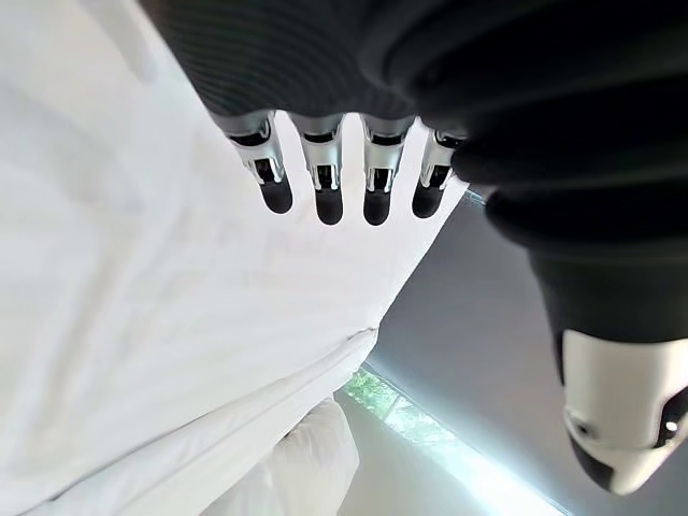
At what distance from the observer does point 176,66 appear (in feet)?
0.59

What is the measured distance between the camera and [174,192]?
22.1 cm

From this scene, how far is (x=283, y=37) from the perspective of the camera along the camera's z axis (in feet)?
0.20

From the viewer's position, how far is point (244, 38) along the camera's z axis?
6.4 centimetres

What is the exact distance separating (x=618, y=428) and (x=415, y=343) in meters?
1.45

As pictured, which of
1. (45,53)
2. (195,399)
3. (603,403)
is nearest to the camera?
(603,403)

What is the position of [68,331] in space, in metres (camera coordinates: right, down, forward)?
(-0.177, 0.034, 0.210)

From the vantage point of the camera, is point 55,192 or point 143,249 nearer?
point 55,192

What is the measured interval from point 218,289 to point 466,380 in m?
1.34

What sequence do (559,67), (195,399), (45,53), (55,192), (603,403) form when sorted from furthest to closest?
(195,399)
(55,192)
(45,53)
(603,403)
(559,67)

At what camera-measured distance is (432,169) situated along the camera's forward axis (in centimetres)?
15.1

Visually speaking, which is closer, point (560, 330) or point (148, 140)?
point (560, 330)

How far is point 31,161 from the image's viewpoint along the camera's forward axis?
14.8cm

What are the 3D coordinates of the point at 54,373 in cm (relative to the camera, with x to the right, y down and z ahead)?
(-19.3, 6.2, 21.8)

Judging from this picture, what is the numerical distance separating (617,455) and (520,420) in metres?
1.55

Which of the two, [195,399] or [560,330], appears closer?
[560,330]

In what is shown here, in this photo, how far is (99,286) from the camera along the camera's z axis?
0.21 metres

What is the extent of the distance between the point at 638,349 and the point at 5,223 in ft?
0.76

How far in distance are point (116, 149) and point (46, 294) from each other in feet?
0.29

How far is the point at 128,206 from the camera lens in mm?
200

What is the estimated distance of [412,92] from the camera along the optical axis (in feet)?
0.20

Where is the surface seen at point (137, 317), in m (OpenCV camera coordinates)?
(-0.159, 0.030, 0.251)

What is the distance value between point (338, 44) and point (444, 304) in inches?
55.46
